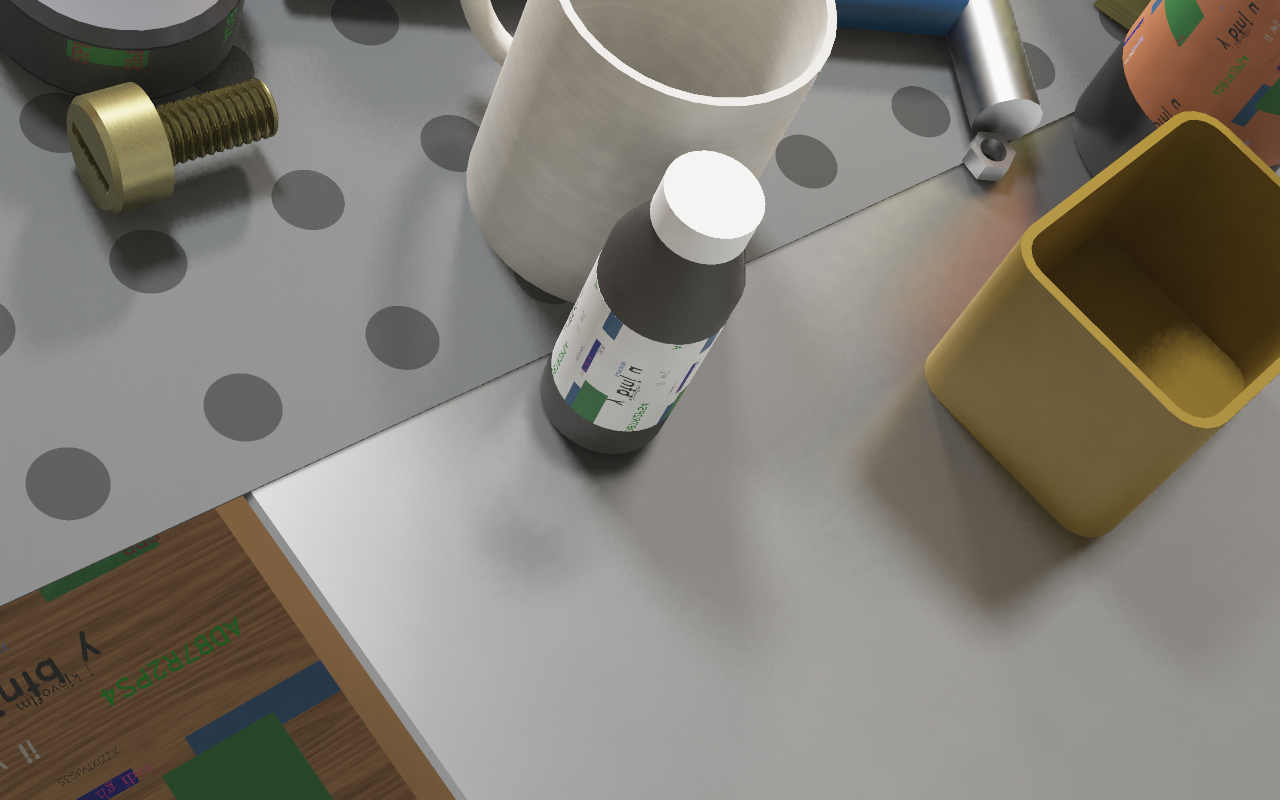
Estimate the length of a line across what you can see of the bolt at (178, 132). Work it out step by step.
Actual span ≈ 6.5 cm
Edges: (74, 161), (275, 106)
Span in pixels = sqrt((275 - 74)^2 + (161 - 106)^2) = 208 px
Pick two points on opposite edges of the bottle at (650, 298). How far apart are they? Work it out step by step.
Actual span ≈ 4.2 cm
Edges: (594, 265), (716, 337)
Span in pixels = sqrt((716 - 594)^2 + (337 - 265)^2) = 142 px
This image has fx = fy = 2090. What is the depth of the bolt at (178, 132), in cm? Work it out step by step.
Depth = focal length * actual span / span in pixels = 2090 * 6.5 / 208 = 65.3 cm
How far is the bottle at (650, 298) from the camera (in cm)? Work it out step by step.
Depth = focal length * actual span / span in pixels = 2090 * 4.2 / 142 = 61.8 cm
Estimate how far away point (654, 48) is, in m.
0.712
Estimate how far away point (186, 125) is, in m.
0.650
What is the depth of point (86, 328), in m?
0.634
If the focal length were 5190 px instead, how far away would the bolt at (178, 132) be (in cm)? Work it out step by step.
Depth = focal length * actual span / span in pixels = 5190 * 6.5 / 208 = 162.2 cm
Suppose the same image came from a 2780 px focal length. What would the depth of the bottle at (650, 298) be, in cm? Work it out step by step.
Depth = focal length * actual span / span in pixels = 2780 * 4.2 / 142 = 82.2 cm
